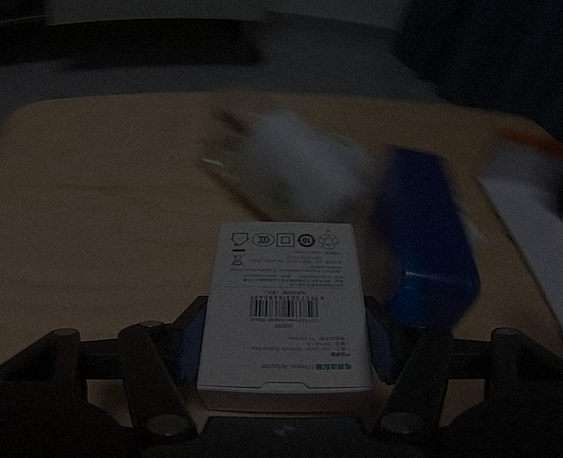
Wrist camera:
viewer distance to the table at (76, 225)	21.4 centimeters
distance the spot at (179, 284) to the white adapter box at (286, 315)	8.7 centimeters
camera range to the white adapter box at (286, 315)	13.8 centimeters
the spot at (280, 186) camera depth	20.5 centimeters
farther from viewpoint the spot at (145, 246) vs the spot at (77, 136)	the spot at (77, 136)
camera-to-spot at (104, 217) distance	22.3 centimeters
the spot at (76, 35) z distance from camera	119.0 centimeters
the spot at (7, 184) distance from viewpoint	22.2 centimeters
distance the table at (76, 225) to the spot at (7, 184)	7.1 centimeters
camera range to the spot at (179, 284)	20.4 centimeters
